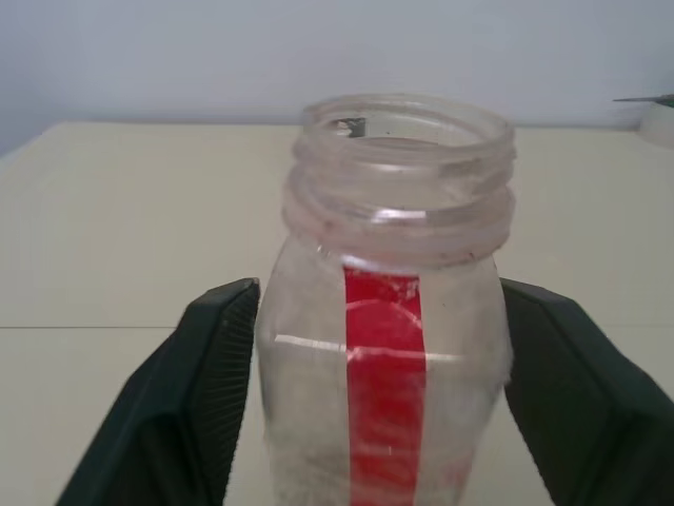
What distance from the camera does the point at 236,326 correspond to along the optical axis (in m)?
0.078

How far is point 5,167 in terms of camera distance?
0.435 metres

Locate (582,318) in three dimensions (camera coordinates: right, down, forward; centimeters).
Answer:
(4.3, 1.1, 7.1)

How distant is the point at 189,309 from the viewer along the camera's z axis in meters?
0.077

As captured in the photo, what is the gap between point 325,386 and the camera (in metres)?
0.073

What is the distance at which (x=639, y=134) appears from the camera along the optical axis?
536 mm

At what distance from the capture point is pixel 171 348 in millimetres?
67

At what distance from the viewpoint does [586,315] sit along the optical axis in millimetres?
73

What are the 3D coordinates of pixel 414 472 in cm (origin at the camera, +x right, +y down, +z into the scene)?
(1.5, 4.3, 8.1)

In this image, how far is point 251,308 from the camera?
8.6cm

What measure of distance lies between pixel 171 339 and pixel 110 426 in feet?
0.050

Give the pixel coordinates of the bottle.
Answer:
[384, 348]
